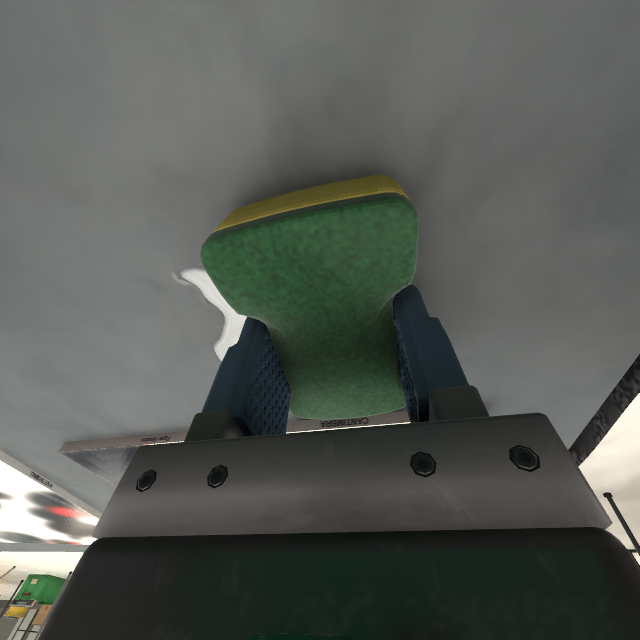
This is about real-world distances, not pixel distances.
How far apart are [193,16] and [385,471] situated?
120mm

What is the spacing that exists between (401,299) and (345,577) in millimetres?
82

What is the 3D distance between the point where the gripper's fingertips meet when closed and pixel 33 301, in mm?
148

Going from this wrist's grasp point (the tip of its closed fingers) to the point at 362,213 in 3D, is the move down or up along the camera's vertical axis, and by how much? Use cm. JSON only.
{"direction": "up", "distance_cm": 3.3}

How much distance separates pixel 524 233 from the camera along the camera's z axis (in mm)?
111

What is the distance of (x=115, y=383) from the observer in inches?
7.22

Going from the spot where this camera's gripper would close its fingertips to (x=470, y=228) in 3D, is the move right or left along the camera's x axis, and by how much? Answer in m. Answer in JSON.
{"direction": "right", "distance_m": 0.049}

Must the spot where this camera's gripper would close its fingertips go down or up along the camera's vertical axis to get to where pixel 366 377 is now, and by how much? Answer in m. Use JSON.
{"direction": "down", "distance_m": 0.019}

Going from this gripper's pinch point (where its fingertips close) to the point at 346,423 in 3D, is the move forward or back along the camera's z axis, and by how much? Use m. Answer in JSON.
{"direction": "forward", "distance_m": 0.062}

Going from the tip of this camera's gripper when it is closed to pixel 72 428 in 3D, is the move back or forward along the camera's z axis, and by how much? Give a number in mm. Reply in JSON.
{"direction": "forward", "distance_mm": 91}

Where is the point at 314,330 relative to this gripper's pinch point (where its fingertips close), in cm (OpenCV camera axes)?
(-0.9, -0.1, -2.7)

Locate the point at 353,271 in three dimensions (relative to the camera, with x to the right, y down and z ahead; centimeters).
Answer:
(1.0, -1.5, 8.9)

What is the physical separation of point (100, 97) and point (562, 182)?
0.495 feet

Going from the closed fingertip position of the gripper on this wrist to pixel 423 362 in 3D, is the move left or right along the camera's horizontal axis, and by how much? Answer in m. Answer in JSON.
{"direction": "right", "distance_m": 0.022}

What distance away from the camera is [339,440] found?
6.4cm

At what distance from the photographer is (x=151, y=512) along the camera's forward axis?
0.201 ft

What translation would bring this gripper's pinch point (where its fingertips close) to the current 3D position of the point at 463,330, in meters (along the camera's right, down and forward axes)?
(0.063, 0.001, 0.013)

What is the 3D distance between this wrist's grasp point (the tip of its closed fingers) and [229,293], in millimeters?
52

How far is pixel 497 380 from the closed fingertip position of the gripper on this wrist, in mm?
105

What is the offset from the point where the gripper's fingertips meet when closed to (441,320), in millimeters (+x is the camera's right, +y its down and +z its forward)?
(51, -4, 9)
